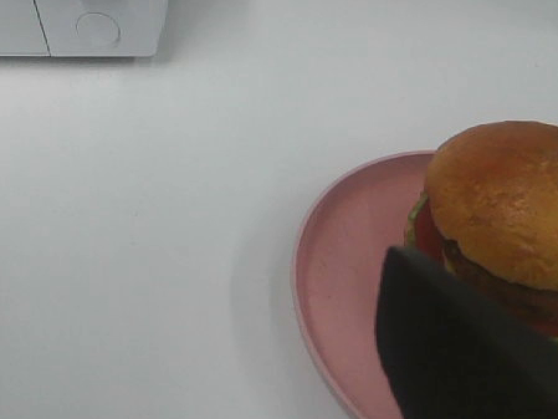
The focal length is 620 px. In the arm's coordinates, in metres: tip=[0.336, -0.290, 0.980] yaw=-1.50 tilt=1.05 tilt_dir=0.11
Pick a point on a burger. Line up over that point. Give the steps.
Burger: at (512, 215)
Where the gripper would land: below the picture
Gap right in the picture ~ 0.132 m
Gap up in the picture ~ 0.084 m
Picture right, in the arm's axes = (cos(yaw), sin(yaw)) = (cos(-1.50), sin(-1.50)) = (0.071, -0.997)
Picture up, in the arm's axes = (-sin(yaw), cos(yaw)) = (0.997, 0.071)
Move = gap right * picture right + gap up * picture up = 0.132 * (0.071, -0.997) + 0.084 * (0.997, 0.071) = (0.093, -0.126) m
Target = tip + move = (0.336, -0.290) + (0.093, -0.126) = (0.429, -0.416) m
Length of the move = sqrt(0.093**2 + (-0.126)**2) = 0.157 m
Lined up before moving (within 0.02 m)? 0.157 >= 0.02, so no
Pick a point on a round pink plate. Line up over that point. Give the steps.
Round pink plate: at (352, 266)
Where the gripper would land: below the picture
Gap right in the picture ~ 0.087 m
Gap up in the picture ~ 0.114 m
Picture right, in the arm's axes = (cos(yaw), sin(yaw)) = (cos(-1.50), sin(-1.50)) = (0.071, -0.997)
Picture up, in the arm's axes = (-sin(yaw), cos(yaw)) = (0.997, 0.071)
Move = gap right * picture right + gap up * picture up = 0.087 * (0.071, -0.997) + 0.114 * (0.997, 0.071) = (0.120, -0.079) m
Target = tip + move = (0.336, -0.290) + (0.120, -0.079) = (0.456, -0.369) m
Length of the move = sqrt(0.120**2 + (-0.079)**2) = 0.144 m
Lined up before moving (within 0.02 m)? 0.144 >= 0.02, so no
